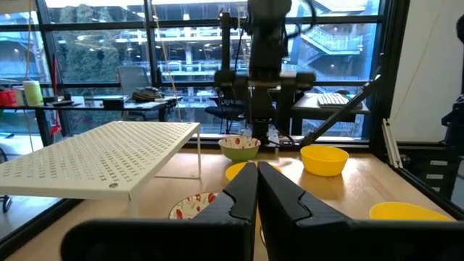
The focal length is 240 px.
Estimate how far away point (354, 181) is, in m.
0.558
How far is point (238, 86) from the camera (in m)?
0.467
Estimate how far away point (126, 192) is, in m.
0.247
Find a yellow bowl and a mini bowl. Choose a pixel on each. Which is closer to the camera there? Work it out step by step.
Yellow bowl: pixel (387, 210), depth ≈ 37.8 cm
Mini bowl: pixel (237, 149), depth ≈ 62.6 cm
Comparison: 37.8 < 62.6
Closer: yellow bowl
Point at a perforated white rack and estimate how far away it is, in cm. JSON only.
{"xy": [98, 166], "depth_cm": 30.9}
